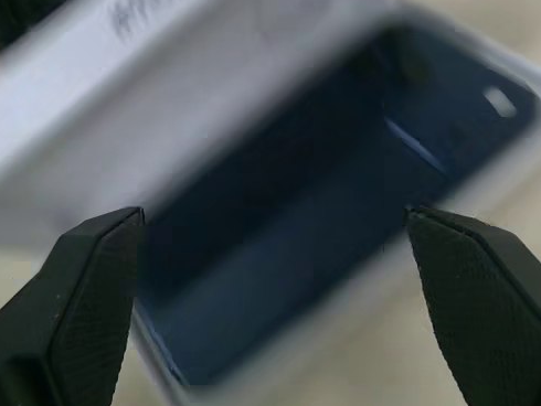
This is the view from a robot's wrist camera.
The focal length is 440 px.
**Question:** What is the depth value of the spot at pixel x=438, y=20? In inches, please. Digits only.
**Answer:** 7.3

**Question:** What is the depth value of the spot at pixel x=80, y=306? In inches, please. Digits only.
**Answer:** 2.4

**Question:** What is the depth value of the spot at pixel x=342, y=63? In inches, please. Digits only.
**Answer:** 7.4

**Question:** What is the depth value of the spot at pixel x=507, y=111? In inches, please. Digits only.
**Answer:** 6.5

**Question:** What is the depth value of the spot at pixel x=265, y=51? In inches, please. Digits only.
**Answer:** 7.2

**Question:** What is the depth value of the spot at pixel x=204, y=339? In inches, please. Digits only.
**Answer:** 6.2

